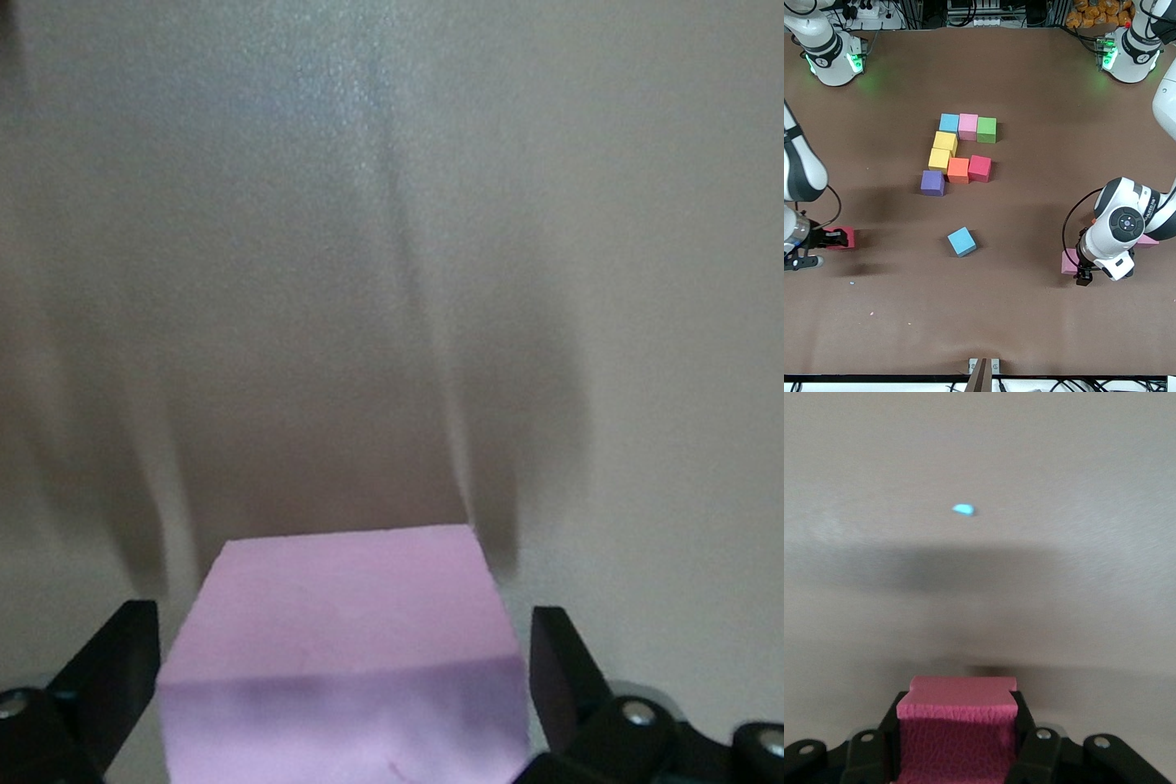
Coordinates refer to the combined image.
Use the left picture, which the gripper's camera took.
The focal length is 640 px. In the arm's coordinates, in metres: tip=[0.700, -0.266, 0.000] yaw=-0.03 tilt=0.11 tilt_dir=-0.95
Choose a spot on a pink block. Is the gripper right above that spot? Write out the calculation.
Pink block: at (343, 645)
Where the gripper would land: (345, 628)
Error right in the picture ≈ 0.000 m
Error up in the picture ≈ 0.027 m (measured parallel to the ground, though from here the point appears below the landing spot)
Picture right, in the arm's axes = (cos(yaw), sin(yaw)) = (cos(-0.03), sin(-0.03)) = (1.000, -0.030)
Picture up, in the arm's axes = (-sin(yaw), cos(yaw)) = (0.030, 1.000)
Move = error right * picture right + error up * picture up = 0.000 * (1.000, -0.030) + 0.027 * (0.030, 1.000) = (0.001, 0.027) m
Target = tip + move = (0.700, -0.266) + (0.001, 0.027) = (0.701, -0.239) m
Distance to move = sqrt(0.001^2 + 0.027^2) = 0.027 m
Lined up (within 0.02 m)? 0.027 >= 0.02, so no
